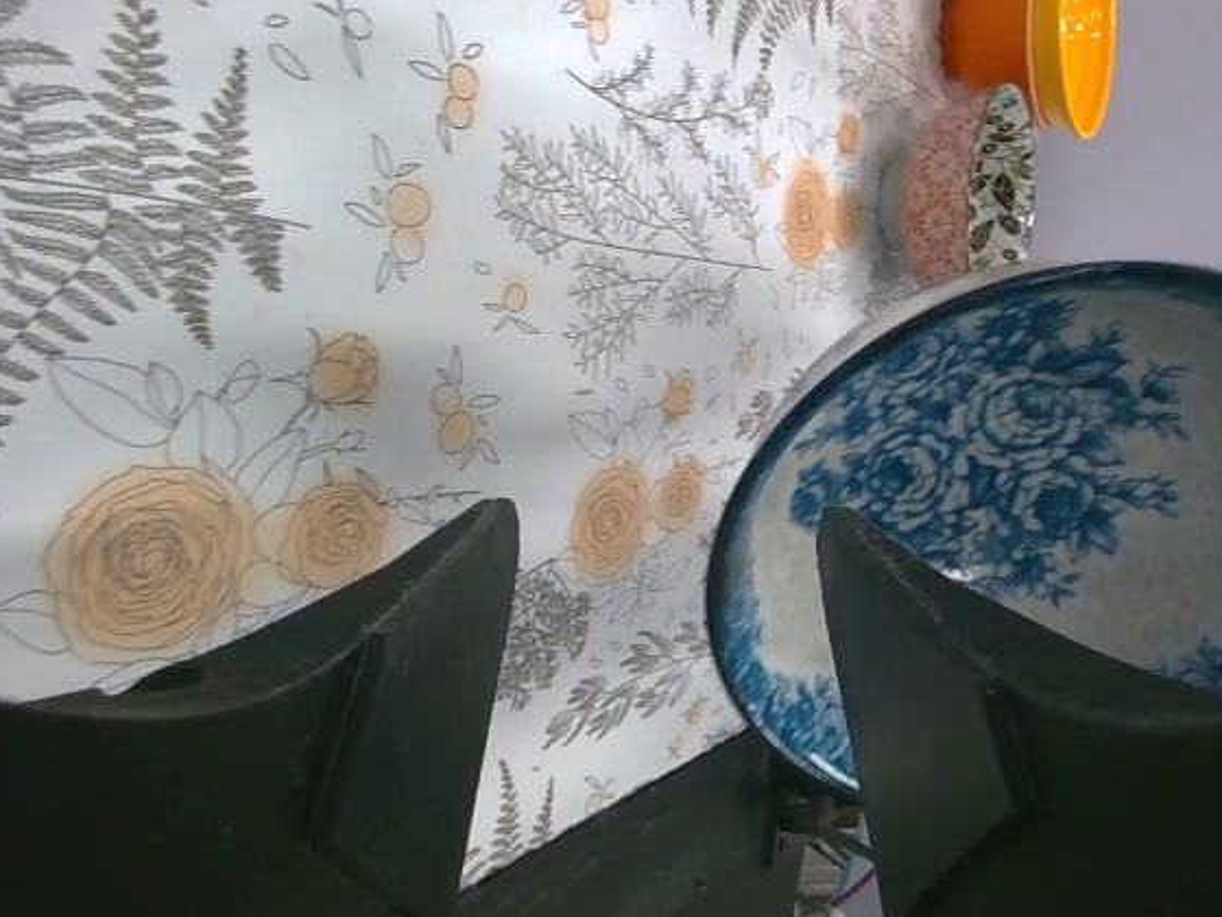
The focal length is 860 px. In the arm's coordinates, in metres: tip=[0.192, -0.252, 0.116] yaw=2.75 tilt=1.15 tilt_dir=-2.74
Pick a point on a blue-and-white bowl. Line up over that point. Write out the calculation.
Blue-and-white bowl: at (1137, 448)
Going straight down, the gripper lands at: (324, 460)
Offset right in the picture ≈ 0.072 m
Offset up in the picture ≈ 0.009 m
Picture right, in the arm's axes = (cos(yaw), sin(yaw)) = (cos(2.75), sin(2.75)) = (-0.924, 0.382)
Picture up, in the arm's axes = (-sin(yaw), cos(yaw)) = (-0.382, -0.924)
Move = offset right × picture right + offset up × picture up = 0.072 × (-0.924, 0.382) + 0.009 × (-0.382, -0.924) = (-0.070, 0.019) m
Target = tip + move = (0.192, -0.252) + (-0.070, 0.019) = (0.122, -0.233) m
Length of the move = √((-0.070)² + 0.019²) = 0.073 m
Already lined up (within 0.02 m)? 0.073 ≥ 0.02, so no
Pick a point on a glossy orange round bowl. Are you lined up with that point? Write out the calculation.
Glossy orange round bowl: at (1031, 9)
Going straight down, the gripper lands at: (324, 460)
Offset right in the picture ≈ 0.363 m
Offset up in the picture ≈ 0.178 m
Picture right, in the arm's axes = (cos(yaw), sin(yaw)) = (cos(2.75), sin(2.75)) = (-0.924, 0.382)
Picture up, in the arm's axes = (-sin(yaw), cos(yaw)) = (-0.382, -0.924)
Move = offset right × picture right + offset up × picture up = 0.363 × (-0.924, 0.382) + 0.178 × (-0.382, -0.924) = (-0.403, -0.026) m
Target = tip + move = (0.192, -0.252) + (-0.403, -0.026) = (-0.211, -0.278) m
Length of the move = √((-0.403)² + (-0.026)²) = 0.404 m
Lined up (within 0.02 m)? 0.404 ≥ 0.02, so no
